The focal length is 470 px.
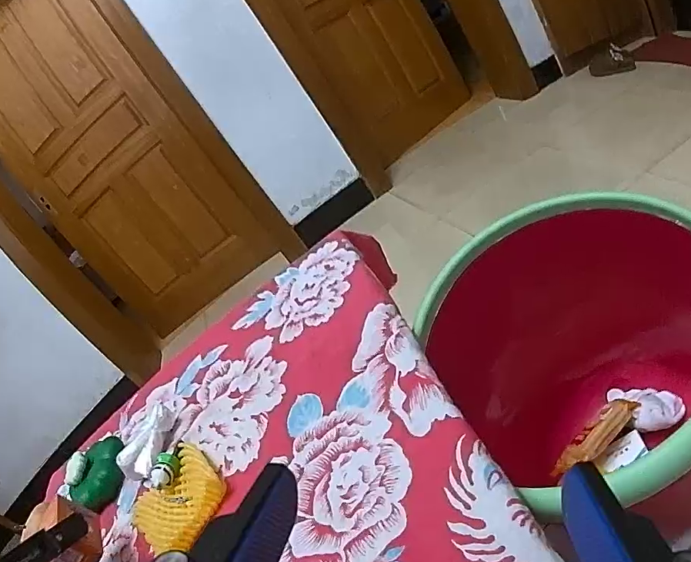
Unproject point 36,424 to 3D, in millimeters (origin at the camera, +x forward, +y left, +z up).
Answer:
(1871, 1542, -611)

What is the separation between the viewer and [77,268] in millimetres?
1968

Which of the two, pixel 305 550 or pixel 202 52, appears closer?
pixel 305 550

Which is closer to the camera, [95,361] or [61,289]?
[61,289]

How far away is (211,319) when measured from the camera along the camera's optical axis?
2.089 m

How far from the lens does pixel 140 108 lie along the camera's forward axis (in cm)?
180.2

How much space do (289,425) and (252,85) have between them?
167.0cm

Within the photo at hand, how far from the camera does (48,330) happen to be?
1771mm

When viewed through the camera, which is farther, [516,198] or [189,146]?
[189,146]

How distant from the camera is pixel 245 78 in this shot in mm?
1695

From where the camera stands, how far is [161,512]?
1.013 ft

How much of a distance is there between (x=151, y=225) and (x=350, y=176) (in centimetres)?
92.9

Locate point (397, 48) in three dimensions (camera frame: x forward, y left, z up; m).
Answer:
(2.180, -0.214, 1.179)

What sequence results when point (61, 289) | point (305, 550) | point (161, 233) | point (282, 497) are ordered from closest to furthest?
point (282, 497)
point (305, 550)
point (61, 289)
point (161, 233)

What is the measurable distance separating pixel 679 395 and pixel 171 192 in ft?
6.670

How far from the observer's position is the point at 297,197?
195.0cm

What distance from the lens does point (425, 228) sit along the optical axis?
1616 millimetres

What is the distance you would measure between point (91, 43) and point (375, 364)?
6.702ft

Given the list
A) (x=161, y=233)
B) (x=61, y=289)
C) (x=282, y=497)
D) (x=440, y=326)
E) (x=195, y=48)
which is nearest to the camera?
(x=282, y=497)

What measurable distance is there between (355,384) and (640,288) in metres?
0.252

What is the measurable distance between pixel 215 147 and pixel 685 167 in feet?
5.355

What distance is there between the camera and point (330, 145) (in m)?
1.904

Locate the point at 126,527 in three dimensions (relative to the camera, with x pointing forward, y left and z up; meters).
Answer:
(0.352, 0.208, -0.209)
